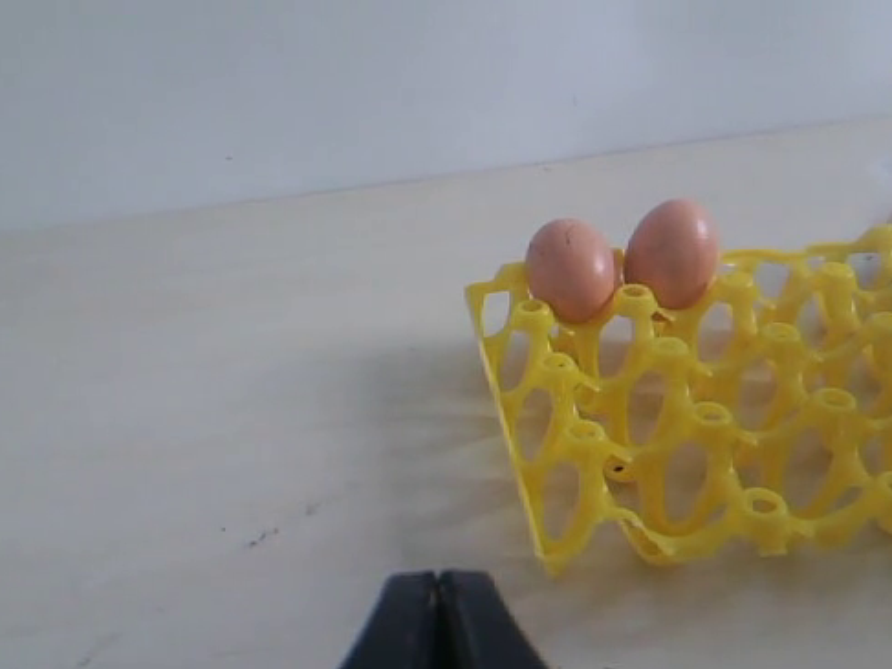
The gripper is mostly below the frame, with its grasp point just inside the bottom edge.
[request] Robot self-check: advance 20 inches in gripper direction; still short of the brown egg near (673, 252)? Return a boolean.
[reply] False
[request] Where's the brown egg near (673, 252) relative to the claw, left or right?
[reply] Right
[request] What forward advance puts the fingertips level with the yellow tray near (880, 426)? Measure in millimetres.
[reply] 231 millimetres
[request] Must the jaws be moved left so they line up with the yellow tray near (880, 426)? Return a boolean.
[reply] False
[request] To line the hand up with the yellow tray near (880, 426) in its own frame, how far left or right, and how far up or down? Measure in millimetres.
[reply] Right by 177 millimetres / down by 64 millimetres
